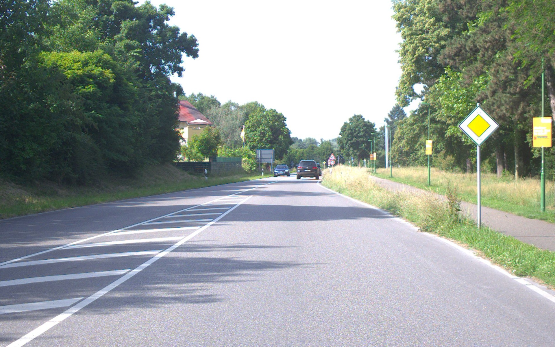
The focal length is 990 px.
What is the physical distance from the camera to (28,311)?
10.1 m

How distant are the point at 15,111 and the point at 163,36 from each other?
2571cm

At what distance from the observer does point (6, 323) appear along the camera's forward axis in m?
9.37

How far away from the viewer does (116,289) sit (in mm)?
11884

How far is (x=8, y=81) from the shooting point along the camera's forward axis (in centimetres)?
3965

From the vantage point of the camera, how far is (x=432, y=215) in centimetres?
2315

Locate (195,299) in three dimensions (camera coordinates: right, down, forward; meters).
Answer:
(-0.91, 1.45, 11.16)

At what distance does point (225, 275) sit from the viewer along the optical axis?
44.2ft

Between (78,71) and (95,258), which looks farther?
(78,71)

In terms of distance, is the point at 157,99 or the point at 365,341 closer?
the point at 365,341

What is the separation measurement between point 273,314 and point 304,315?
1.13 ft

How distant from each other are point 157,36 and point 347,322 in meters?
57.3

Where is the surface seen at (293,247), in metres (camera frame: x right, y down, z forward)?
(0.32, 1.38, 17.79)

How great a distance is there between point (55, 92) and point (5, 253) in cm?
2523

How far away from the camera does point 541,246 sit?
1768 cm

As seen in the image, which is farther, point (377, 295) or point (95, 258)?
point (95, 258)

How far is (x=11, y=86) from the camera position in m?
46.1

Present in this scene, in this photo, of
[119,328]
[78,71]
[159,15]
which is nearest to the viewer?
[119,328]

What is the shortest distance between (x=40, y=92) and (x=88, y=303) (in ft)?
103

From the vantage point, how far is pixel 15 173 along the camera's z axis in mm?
40228

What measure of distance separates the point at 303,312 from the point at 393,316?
3.02 feet

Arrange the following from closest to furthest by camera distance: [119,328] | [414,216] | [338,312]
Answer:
[119,328]
[338,312]
[414,216]

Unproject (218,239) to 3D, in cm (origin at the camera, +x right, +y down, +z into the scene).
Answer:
(-112, 137, 1961)
